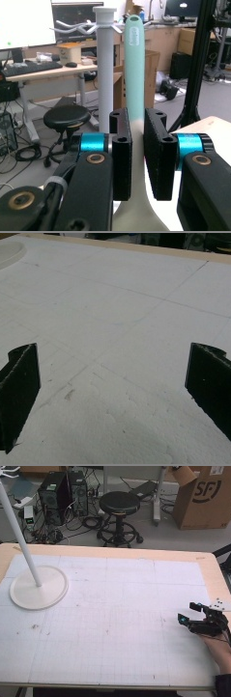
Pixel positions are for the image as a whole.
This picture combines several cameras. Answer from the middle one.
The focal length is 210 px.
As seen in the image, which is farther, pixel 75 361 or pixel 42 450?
pixel 75 361

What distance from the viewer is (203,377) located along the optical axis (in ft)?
0.30

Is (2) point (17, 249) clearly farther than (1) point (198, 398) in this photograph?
Yes

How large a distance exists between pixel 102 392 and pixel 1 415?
10.5 cm

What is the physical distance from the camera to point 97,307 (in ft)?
0.85

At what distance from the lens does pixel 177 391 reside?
0.16 meters

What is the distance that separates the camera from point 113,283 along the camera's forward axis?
0.998ft

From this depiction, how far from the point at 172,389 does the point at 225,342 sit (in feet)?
0.24

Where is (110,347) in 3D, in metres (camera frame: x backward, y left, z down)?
(-0.202, 0.006, 0.000)

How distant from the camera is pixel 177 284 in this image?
28.4cm

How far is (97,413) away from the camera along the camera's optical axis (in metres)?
0.15

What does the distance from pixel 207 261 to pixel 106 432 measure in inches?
11.89

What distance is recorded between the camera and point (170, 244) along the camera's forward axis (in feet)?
5.13

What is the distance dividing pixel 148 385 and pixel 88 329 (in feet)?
0.31

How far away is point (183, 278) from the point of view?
0.29 meters

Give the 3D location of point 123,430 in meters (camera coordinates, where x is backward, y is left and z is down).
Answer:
(-0.141, -0.005, 0.055)
